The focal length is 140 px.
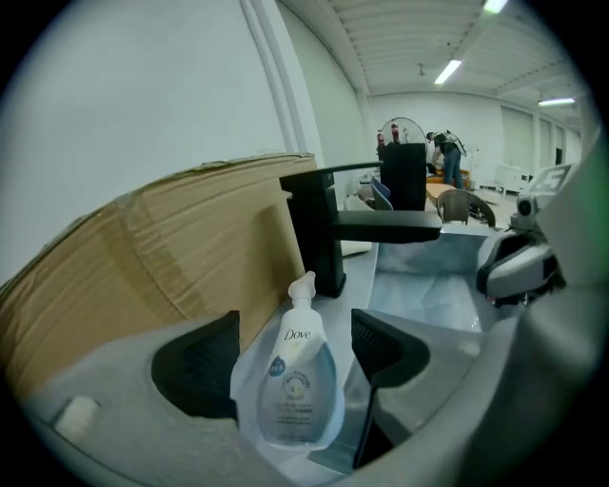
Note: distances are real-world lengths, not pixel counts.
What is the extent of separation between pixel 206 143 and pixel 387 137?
155.0 cm

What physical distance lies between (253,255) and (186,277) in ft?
0.248

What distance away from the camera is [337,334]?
0.147m

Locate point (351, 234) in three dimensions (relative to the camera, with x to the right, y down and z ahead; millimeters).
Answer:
(47, -8, 136)

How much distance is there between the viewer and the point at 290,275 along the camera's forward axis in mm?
225

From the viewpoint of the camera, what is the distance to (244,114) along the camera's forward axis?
0.539 feet

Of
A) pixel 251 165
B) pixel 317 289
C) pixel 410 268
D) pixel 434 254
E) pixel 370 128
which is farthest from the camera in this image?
pixel 370 128

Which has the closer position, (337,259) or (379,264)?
(337,259)

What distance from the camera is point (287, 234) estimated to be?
21.3 centimetres

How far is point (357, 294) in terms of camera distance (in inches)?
7.54

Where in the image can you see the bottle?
(296,380)

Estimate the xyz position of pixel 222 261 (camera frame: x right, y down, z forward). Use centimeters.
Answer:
(-7.8, 1.8, 12.8)

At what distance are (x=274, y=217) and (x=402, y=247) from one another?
332mm

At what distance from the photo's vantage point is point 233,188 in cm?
13.4

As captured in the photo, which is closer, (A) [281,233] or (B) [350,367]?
(B) [350,367]

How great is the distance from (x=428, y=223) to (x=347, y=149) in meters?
1.684

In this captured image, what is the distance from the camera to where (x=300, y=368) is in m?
0.093

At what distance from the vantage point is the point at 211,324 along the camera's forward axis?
0.061m
